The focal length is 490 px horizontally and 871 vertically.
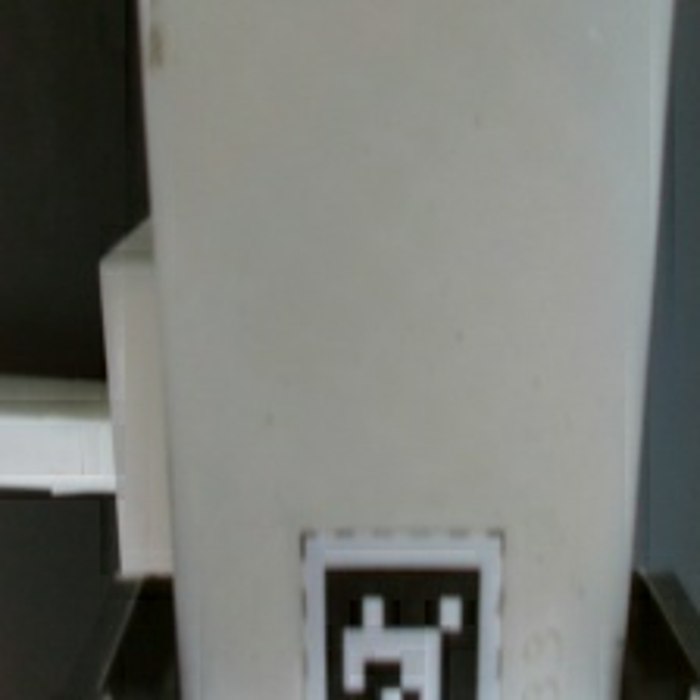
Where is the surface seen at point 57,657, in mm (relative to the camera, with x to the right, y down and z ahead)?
(-164, 97, 273)

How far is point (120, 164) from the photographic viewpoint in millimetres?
235

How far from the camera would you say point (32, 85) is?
226 millimetres

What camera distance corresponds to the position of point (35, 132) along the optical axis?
9.04 inches

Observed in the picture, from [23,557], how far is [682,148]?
36.0 cm

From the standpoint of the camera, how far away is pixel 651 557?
0.924 ft

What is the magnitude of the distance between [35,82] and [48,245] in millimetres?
42

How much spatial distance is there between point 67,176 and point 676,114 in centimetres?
29.5

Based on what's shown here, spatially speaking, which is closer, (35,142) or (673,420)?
(35,142)

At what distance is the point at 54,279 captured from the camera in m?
0.241

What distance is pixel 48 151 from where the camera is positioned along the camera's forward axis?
0.760ft

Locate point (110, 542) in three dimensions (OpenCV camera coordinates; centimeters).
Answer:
(-13.0, 5.9, 26.4)

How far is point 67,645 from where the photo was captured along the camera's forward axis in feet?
0.894

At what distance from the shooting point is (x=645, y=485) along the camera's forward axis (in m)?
0.274

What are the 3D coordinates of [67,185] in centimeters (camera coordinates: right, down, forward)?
(-13.6, -4.2, 23.5)

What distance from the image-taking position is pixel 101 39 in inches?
8.89

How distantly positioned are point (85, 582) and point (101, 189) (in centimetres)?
12.1

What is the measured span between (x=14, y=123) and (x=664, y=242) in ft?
1.042

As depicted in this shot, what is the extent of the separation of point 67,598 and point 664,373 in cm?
32.8
